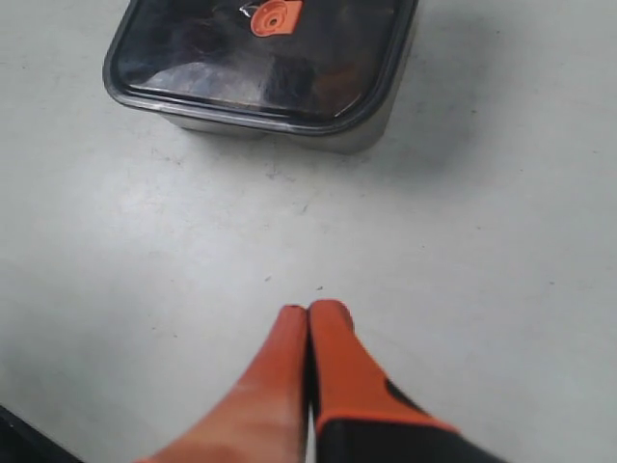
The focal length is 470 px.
1. Find the depth of the spot at (178, 434). [centimeters] Just the number.
31.6
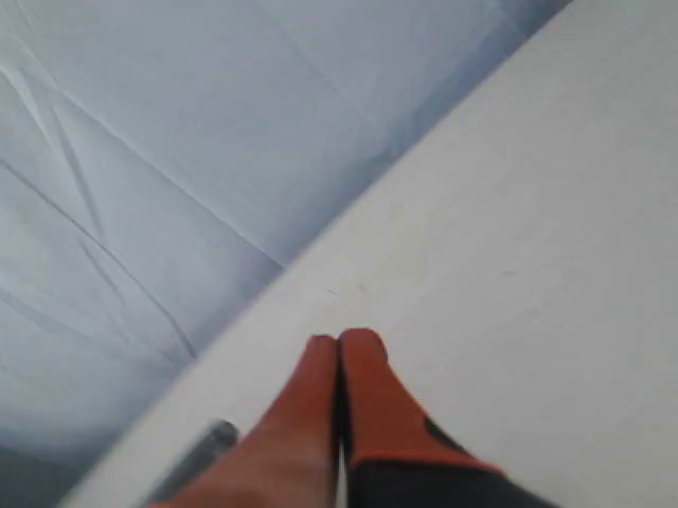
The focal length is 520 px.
2. Find the depth of the spot at (274, 413). [centimeters] Just the number.
8.3
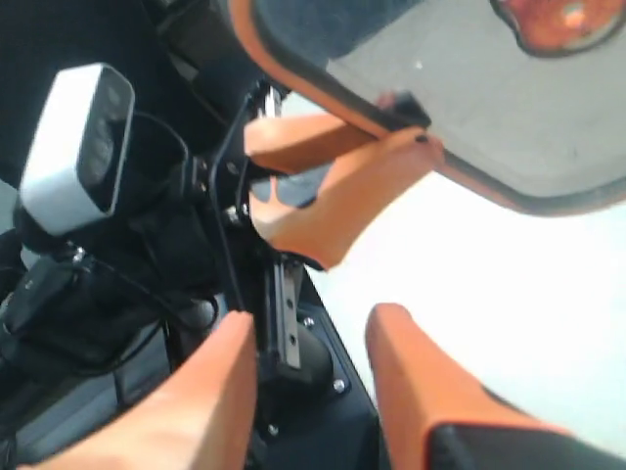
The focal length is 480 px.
3. Find the depth of the spot at (55, 26). [centimeters] Just the number.
90.1
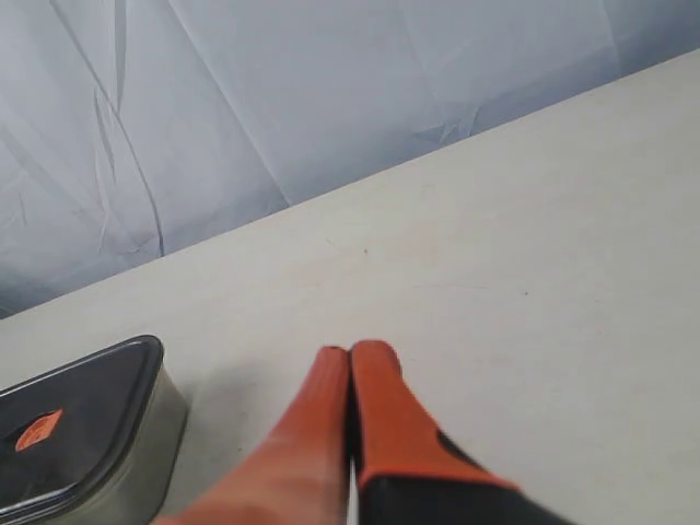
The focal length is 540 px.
4. Find the depth of the spot at (447, 479). [centimeters] Just the number.
6.8
